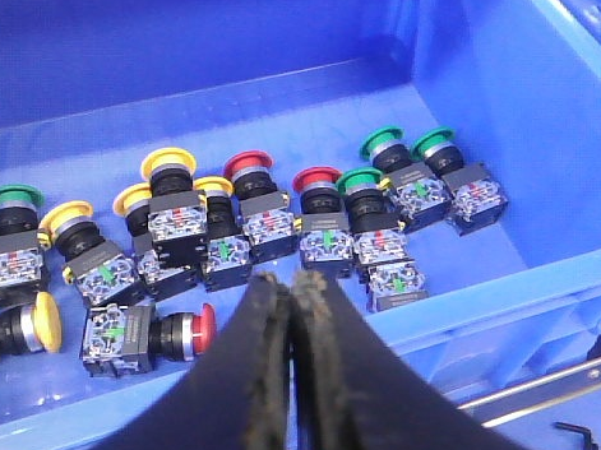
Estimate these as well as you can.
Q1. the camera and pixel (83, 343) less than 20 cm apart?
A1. no

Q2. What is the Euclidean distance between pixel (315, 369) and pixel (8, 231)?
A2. 38.2 cm

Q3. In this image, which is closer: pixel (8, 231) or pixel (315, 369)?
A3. Pixel (315, 369) is closer to the camera.

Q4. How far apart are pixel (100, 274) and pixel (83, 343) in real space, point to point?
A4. I'd say 4.4 cm.

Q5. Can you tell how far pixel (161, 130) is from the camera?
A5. I'd say 50.7 cm.

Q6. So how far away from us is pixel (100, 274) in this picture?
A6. Roughly 40.1 cm from the viewpoint.

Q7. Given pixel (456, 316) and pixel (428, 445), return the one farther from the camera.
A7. Pixel (456, 316), by depth.

